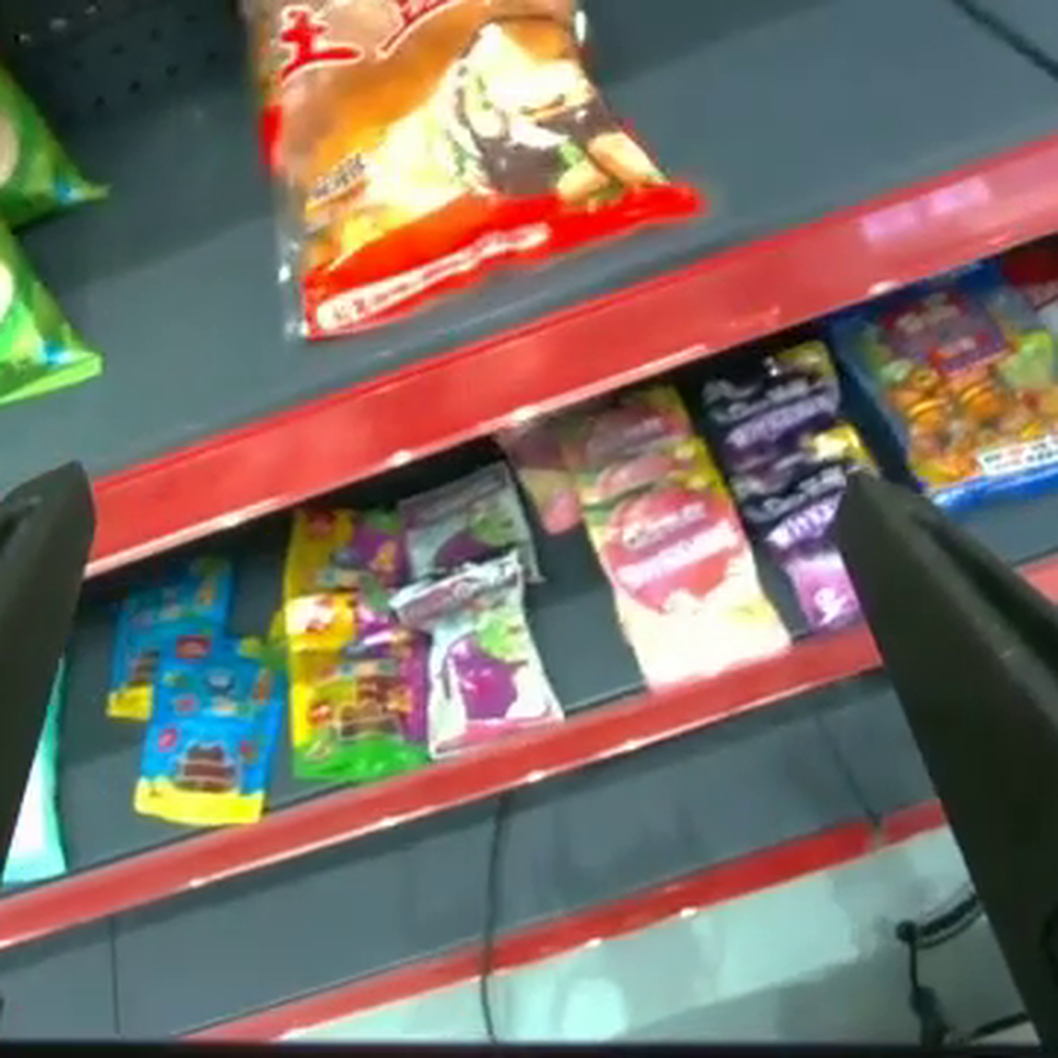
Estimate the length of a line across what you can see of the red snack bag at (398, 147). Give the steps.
Actual size ~ 14.7 cm
Edge pixels: (275, 171), (608, 109)
Size in pixels = sqrt((608 - 275)**2 + (171 - 109)**2) = 339 px
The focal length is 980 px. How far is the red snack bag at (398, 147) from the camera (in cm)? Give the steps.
Distance from the camera = focal length * actual size / size in pixels = 980 * 14.7 / 339 = 42.5 cm
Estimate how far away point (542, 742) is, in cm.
75.7
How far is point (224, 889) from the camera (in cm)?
113.7
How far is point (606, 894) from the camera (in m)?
1.05
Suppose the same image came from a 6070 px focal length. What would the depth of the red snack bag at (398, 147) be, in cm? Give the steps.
Distance from the camera = focal length * actual size / size in pixels = 6070 * 14.7 / 339 = 263.2 cm
